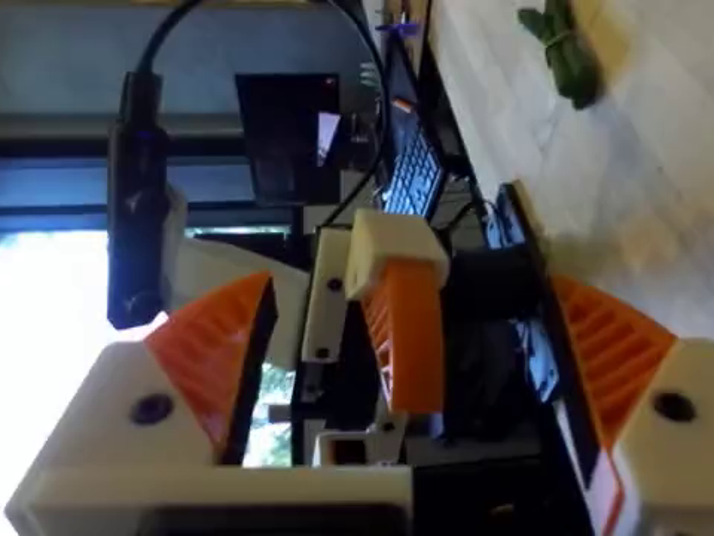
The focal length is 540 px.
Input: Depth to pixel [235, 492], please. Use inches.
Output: 4.6 in
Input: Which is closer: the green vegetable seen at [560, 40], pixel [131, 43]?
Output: the green vegetable seen at [560, 40]
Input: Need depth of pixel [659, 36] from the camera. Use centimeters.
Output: 28.2 cm
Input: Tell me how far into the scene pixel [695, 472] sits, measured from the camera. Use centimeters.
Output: 11.5 cm
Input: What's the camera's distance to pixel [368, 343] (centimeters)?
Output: 29.0 cm
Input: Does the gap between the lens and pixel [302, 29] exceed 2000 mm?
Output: yes
